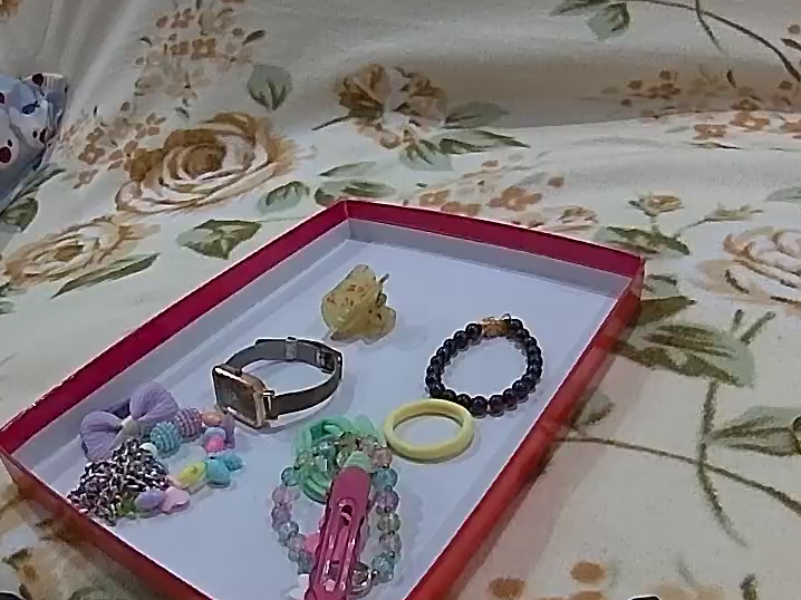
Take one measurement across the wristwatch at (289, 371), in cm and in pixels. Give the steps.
Physical size: about 6.7 cm
Edges: (216, 402), (337, 351)
Size in the image = sqrt((337 - 216)^2 + (402 - 351)^2) = 131 px
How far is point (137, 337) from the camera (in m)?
0.359
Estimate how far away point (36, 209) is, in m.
0.698
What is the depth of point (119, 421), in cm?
32.4
